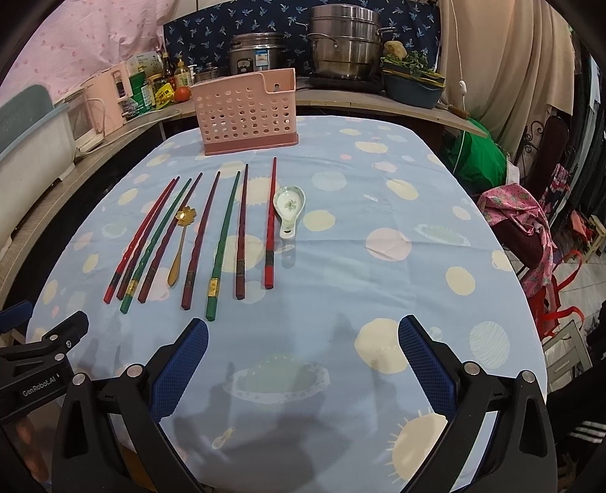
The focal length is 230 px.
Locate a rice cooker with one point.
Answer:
(258, 53)

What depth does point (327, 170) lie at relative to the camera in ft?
1.069

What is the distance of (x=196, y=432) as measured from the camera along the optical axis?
11.9 centimetres

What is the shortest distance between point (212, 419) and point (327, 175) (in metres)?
0.312

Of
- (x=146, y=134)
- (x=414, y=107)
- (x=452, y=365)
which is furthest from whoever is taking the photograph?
(x=414, y=107)

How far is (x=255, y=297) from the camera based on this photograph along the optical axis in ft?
0.642

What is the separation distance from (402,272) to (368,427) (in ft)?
0.452

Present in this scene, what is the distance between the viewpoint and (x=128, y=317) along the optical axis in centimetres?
17.8

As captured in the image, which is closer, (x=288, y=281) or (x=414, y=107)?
(x=288, y=281)

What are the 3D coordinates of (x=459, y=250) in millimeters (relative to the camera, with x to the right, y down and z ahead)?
(173, -5, 222)

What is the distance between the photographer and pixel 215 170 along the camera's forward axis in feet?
1.144

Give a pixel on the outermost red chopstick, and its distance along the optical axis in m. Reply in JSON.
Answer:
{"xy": [270, 224], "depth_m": 0.251}

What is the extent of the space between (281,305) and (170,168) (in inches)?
14.57

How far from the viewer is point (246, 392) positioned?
143 mm

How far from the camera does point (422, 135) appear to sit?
685 mm

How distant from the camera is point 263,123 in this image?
364mm

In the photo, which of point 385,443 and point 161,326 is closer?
point 385,443

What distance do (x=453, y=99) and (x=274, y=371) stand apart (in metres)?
1.260

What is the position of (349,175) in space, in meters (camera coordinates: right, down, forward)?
(0.063, -0.114, 0.318)
